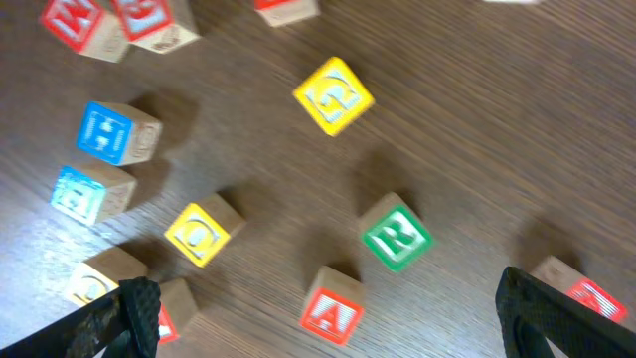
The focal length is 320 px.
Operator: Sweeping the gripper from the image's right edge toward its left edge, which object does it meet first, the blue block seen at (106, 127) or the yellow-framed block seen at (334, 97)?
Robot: the yellow-framed block
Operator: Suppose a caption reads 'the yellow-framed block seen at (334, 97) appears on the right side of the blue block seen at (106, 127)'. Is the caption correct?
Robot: yes
